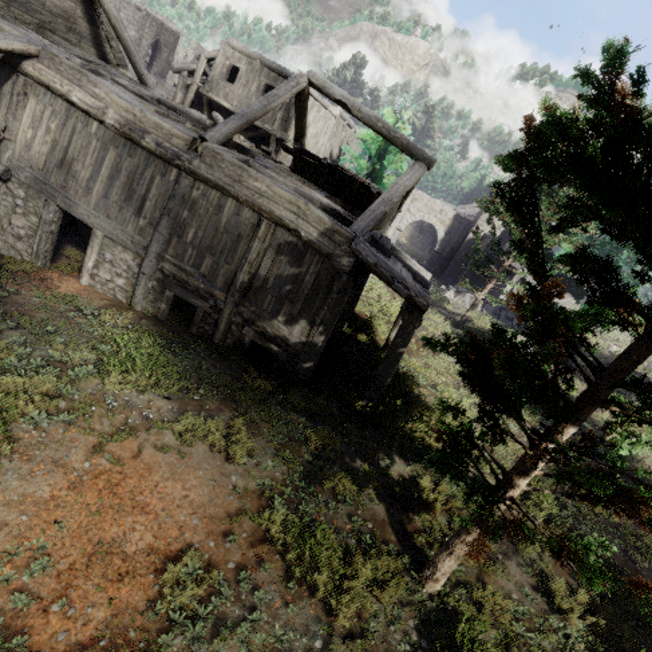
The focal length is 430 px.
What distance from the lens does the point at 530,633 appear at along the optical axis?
6997mm

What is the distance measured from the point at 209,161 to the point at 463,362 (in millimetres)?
8146

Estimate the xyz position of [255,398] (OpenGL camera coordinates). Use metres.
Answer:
(-1.59, -1.65, -9.65)

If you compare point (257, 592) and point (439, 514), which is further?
point (439, 514)

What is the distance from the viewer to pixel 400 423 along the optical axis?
36.0 feet

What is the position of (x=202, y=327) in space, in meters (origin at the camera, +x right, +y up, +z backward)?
(-3.35, -0.07, -11.81)

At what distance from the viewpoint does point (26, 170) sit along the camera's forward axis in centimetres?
1190

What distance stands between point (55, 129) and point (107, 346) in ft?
20.1

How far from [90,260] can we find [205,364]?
4630mm

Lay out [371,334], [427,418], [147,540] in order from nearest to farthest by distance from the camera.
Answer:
1. [147,540]
2. [427,418]
3. [371,334]

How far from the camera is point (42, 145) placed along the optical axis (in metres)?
11.7

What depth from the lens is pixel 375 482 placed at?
28.6ft

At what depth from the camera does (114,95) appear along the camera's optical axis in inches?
437

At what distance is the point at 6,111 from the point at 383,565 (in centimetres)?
1414

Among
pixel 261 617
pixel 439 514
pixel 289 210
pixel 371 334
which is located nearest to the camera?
pixel 261 617

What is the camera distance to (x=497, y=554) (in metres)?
8.47

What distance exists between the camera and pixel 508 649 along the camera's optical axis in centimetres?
662

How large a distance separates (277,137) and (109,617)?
972 inches

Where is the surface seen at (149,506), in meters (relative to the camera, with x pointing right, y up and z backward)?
(-2.67, -2.75, -6.41)

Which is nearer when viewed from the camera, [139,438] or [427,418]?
[139,438]

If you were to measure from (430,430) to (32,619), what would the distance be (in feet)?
30.3

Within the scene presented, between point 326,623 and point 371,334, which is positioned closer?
point 326,623

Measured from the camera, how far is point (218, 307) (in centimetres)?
1155
